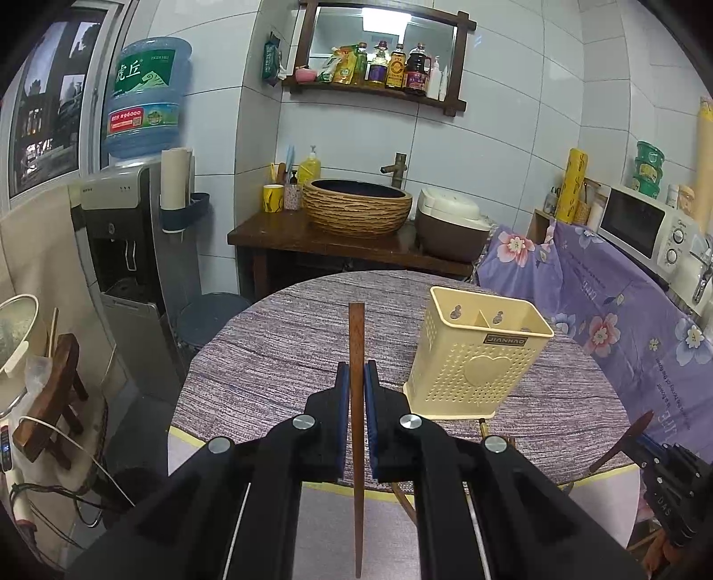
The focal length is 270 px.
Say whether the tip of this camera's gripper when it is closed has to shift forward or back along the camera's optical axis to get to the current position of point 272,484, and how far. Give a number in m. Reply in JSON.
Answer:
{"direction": "back", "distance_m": 0.081}

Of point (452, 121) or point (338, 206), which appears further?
point (452, 121)

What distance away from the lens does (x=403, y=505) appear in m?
0.217

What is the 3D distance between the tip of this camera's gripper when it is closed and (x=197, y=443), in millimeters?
243

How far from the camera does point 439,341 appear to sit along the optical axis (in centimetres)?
25.0

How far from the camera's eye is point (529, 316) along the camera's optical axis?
11.45 inches

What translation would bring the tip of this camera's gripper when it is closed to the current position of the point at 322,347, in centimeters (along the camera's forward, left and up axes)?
(27.8, 5.2, -3.8)

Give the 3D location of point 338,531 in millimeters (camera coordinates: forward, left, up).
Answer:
(188, 18, -217)

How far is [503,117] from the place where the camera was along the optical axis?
90.5 cm

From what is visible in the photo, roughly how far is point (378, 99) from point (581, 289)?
1113 mm

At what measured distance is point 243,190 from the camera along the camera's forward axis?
832 mm

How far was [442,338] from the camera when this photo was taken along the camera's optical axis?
0.804ft

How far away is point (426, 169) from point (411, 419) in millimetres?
1206

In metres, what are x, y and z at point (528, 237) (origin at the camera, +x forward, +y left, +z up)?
(1.187, -0.887, 0.323)

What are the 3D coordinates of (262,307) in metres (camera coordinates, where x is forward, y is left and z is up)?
(0.469, 0.169, -0.013)

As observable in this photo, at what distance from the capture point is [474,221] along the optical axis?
717 mm

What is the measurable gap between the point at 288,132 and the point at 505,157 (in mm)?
993

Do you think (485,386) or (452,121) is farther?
(452,121)

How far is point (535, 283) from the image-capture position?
0.767m

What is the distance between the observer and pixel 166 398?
88.8cm

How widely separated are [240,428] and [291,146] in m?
1.126

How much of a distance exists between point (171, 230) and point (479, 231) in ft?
2.872

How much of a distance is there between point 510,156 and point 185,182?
1.298 metres

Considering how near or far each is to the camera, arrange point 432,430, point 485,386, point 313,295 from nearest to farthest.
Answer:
point 432,430 → point 485,386 → point 313,295

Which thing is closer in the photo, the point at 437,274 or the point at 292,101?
the point at 437,274

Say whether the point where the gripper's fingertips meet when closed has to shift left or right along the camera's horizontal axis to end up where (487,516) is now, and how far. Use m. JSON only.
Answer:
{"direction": "right", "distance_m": 0.032}

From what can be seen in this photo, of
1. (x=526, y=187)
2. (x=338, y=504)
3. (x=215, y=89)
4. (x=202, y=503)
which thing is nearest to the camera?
(x=202, y=503)
